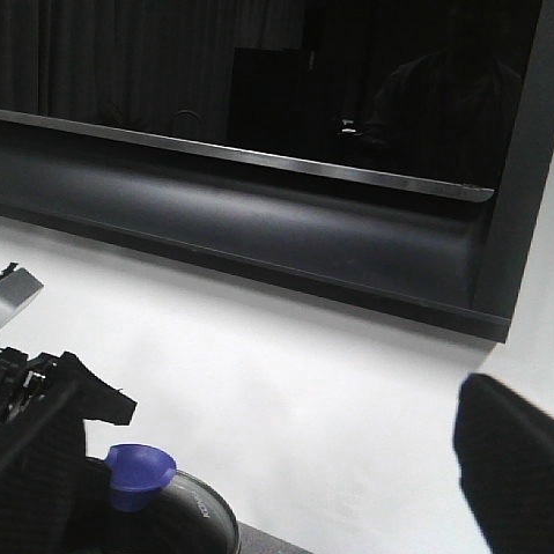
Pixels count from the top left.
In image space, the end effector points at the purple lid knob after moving down.
